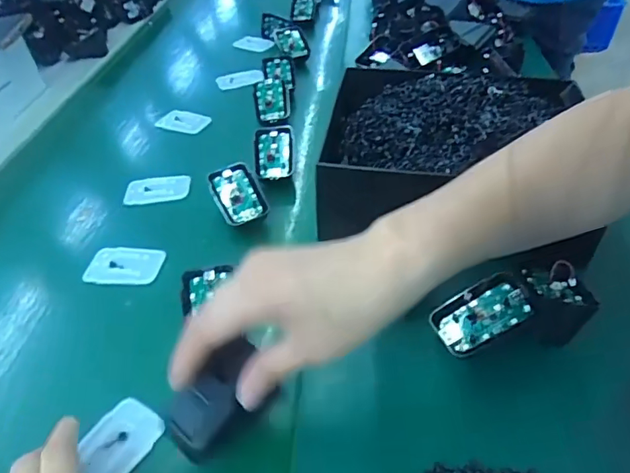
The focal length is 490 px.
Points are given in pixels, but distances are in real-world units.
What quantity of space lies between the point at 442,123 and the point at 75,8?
76.4cm

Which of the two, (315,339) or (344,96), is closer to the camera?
(315,339)

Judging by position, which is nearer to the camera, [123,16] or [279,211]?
[279,211]

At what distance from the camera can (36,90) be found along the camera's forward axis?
70.3 centimetres

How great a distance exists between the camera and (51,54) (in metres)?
0.814

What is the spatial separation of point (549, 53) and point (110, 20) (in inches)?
32.77

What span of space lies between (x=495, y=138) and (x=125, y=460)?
14.61 inches

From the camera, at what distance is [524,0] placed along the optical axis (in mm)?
874

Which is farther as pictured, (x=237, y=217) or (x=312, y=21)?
(x=312, y=21)

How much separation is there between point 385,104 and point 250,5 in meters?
0.743

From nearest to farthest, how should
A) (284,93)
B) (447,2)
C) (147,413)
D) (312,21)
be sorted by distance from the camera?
(147,413), (284,93), (447,2), (312,21)

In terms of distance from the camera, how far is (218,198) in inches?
18.46

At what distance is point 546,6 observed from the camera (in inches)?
34.20

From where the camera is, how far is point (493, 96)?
47.7 centimetres

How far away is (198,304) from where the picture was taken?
37.7cm

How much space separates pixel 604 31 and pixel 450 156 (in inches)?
52.67

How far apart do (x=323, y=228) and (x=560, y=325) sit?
19.5cm

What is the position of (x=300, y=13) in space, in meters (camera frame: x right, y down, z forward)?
(-0.025, -0.393, 0.865)

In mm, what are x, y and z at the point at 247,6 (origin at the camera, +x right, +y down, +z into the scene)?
(-148, -502, 1066)

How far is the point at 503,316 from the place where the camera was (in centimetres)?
34.5

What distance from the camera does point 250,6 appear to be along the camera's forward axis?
3.517ft

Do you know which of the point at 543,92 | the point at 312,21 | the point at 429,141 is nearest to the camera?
the point at 429,141

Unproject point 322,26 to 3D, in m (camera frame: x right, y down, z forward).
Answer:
(0.014, -0.384, 0.899)
